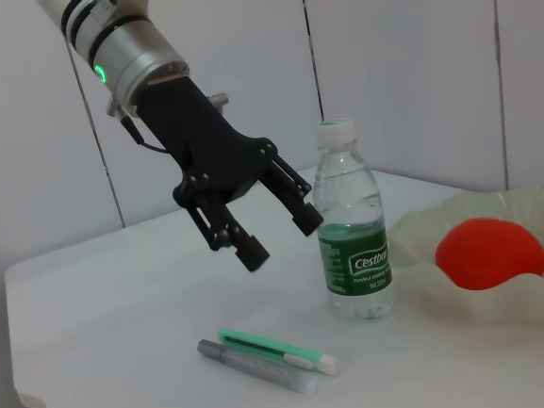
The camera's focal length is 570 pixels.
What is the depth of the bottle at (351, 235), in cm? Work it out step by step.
Physical size ≈ 17.7 cm
Endpoints: (336, 121), (363, 319)
Size in pixels = √((363 − 336)² + (319 − 121)²) = 200 px
Distance = focal length × physical size ÷ size in pixels = 570 × 17.7 ÷ 200 = 50.4 cm
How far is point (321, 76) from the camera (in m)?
1.021
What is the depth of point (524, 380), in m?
0.393
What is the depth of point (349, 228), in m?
0.479
